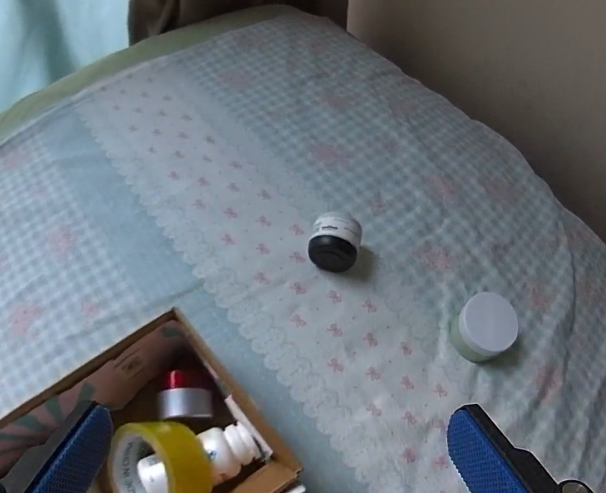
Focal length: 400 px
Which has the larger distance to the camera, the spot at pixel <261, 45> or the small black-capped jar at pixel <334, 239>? spot at pixel <261, 45>
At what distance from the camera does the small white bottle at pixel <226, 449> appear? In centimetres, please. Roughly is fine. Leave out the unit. 30
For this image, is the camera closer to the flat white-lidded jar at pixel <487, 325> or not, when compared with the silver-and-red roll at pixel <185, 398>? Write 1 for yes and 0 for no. 0
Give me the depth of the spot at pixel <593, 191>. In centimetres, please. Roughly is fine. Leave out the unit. 63
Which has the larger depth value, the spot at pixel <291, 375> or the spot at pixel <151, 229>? spot at pixel <151, 229>
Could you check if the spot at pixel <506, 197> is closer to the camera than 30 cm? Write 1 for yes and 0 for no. 0
